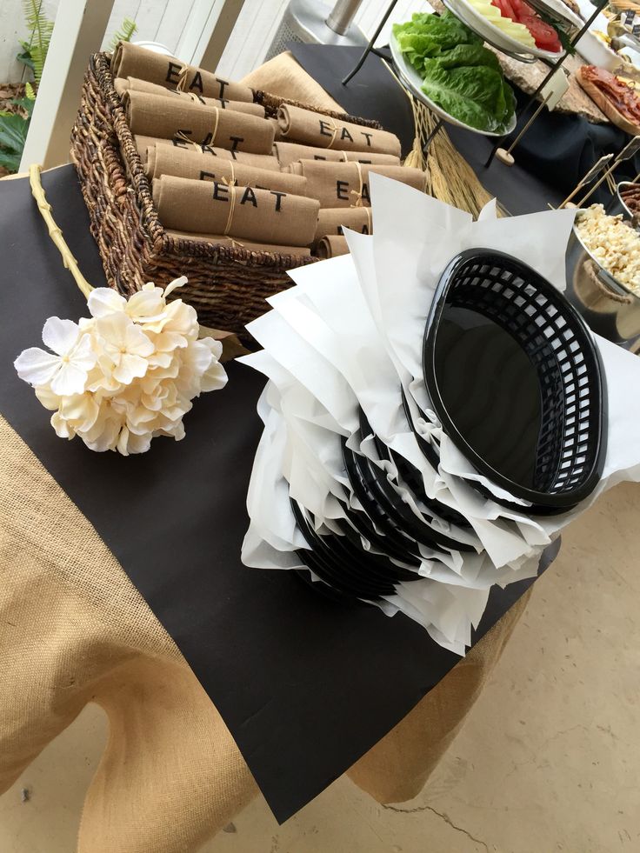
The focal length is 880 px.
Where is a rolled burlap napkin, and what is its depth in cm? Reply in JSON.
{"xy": [235, 211], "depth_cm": 96.6}
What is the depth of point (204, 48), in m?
1.832
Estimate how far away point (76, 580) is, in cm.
83.4
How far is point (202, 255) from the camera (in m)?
0.910
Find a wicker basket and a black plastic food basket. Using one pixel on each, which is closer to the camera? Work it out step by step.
Wicker basket: pixel (142, 228), depth ~ 90.3 cm
Black plastic food basket: pixel (550, 363), depth ~ 81.9 cm
Depths: 81.9 < 90.3
Closer to the camera: black plastic food basket
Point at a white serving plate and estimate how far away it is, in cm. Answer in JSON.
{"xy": [420, 95], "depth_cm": 147.5}
